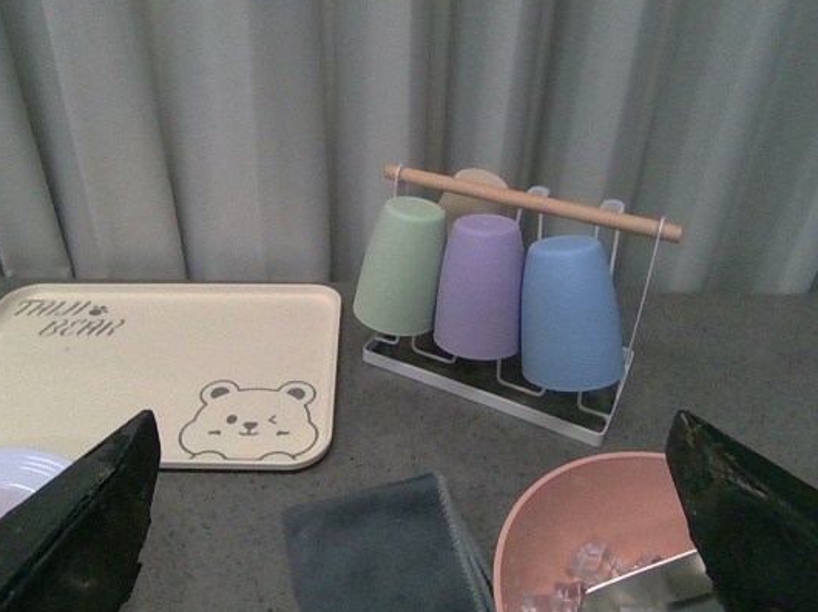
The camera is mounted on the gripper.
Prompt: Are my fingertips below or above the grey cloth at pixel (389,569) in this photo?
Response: In the photo, the fingertips are above the grey cloth at pixel (389,569).

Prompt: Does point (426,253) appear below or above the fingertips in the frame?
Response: Point (426,253) appears above the fingertips in the frame.

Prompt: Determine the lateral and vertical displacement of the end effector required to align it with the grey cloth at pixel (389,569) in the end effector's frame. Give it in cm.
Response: Go 1.7cm to the right and 29.0cm down.

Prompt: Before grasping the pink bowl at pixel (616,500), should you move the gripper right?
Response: yes

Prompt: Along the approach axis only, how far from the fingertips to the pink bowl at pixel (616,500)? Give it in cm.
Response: Something like 18.3cm.

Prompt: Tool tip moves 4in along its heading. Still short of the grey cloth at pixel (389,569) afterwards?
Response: yes

